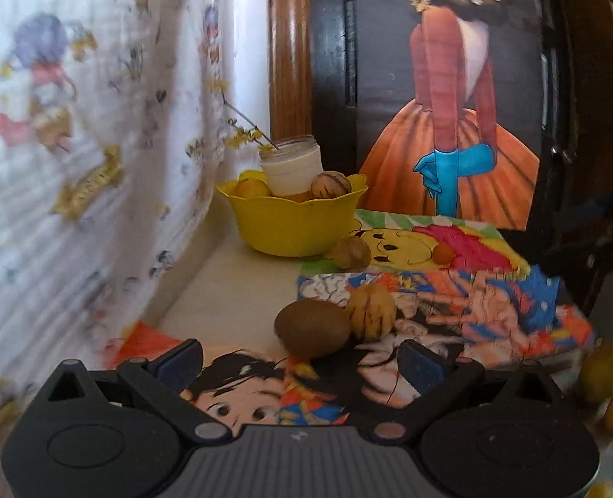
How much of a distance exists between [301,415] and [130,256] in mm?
177

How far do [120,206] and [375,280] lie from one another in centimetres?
28.0

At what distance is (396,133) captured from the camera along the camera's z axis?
721mm

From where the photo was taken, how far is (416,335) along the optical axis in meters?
0.278

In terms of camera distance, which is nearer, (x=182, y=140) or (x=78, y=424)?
(x=78, y=424)

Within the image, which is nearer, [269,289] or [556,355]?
[556,355]

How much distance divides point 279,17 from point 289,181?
33.5 cm

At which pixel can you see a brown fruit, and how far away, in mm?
[312,328], 239 mm

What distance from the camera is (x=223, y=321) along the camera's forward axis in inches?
11.78

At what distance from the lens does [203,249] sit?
0.407 metres

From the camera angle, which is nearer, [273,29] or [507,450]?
[507,450]

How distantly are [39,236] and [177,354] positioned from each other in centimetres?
9.9

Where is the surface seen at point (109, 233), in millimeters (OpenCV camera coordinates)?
(-131, -12, 173)

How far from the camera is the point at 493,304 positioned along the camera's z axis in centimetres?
30.6

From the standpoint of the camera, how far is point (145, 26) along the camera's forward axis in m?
0.164

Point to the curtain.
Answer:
[92,167]

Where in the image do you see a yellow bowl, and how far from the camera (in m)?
[294, 225], 0.373 m

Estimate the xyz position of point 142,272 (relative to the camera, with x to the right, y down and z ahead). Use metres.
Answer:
(-0.140, 0.018, 0.235)

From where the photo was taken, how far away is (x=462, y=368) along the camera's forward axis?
0.084m

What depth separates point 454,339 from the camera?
0.269m
